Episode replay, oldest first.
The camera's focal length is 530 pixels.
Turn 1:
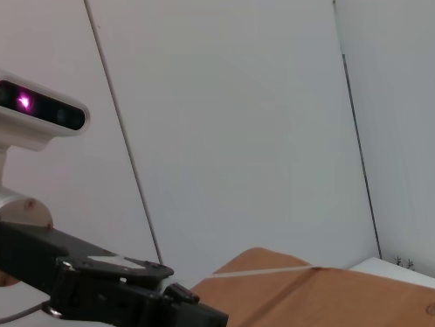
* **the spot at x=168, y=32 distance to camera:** 738 millimetres
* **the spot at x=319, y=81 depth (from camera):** 879 millimetres
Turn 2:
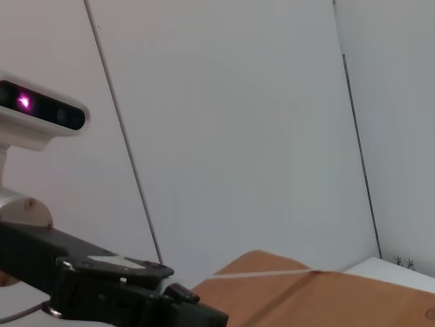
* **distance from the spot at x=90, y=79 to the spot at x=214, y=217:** 281 millimetres
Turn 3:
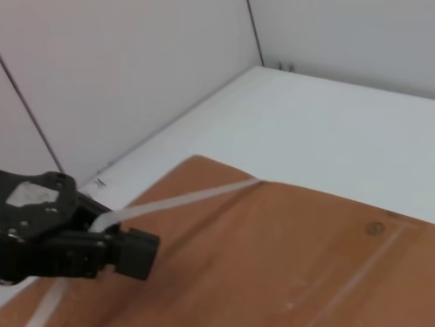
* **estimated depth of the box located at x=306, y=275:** 498 millimetres
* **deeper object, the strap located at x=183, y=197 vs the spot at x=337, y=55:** The spot at x=337, y=55
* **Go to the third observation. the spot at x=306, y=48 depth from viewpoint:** 844 millimetres
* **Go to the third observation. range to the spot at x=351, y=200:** 568 millimetres
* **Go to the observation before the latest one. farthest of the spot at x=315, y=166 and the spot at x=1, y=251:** The spot at x=315, y=166
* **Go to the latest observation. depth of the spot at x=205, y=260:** 557 millimetres
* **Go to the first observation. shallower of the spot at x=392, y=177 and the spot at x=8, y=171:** The spot at x=8, y=171
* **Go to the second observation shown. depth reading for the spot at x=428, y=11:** 731 millimetres
